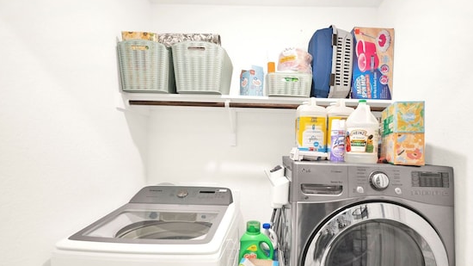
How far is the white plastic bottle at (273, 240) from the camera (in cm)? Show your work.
Edges: (264, 222), (277, 260)
Physical size ≈ 26.3 cm
Size in pixels = sqrt((277 - 264)^2 + (260 - 222)^2) = 40 px
Focal length ≈ 230 px
Depth = focal length * physical size / size in pixels = 230 * 26.3 / 40 = 151.2 cm
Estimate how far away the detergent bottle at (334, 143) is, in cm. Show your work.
Edges: (339, 98), (339, 161)
Physical size ≈ 32.7 cm
Size in pixels = 161 - 98 = 63 px
Depth = focal length * physical size / size in pixels = 230 * 32.7 / 63 = 119.4 cm
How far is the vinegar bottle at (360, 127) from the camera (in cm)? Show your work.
Edges: (363, 99), (361, 163)
Physical size ≈ 32.3 cm
Size in pixels = sqrt((363 - 361)^2 + (163 - 99)^2) = 64 px
Depth = focal length * physical size / size in pixels = 230 * 32.3 / 64 = 116.1 cm
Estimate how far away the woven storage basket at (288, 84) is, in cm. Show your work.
Edges: (265, 84), (311, 85)
Physical size ≈ 29.3 cm
Size in pixels = sqrt((311 - 265)^2 + (85 - 84)^2) = 46 px
Depth = focal length * physical size / size in pixels = 230 * 29.3 / 46 = 146.5 cm
